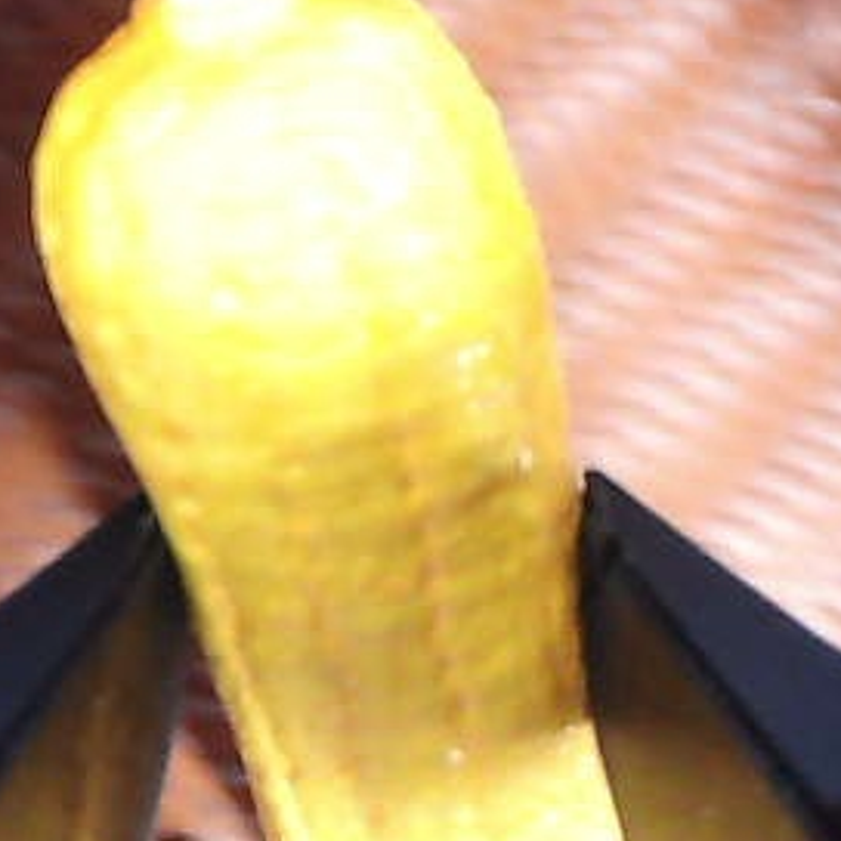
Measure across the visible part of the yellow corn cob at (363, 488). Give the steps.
True span ≈ 4.1 cm
Opposite edges: (174, 552), (564, 422)
Span in the image = √((564 − 174)² + (552 − 422)²) = 411 px
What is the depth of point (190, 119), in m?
0.12
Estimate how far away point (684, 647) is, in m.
0.12
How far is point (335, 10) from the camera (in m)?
0.13
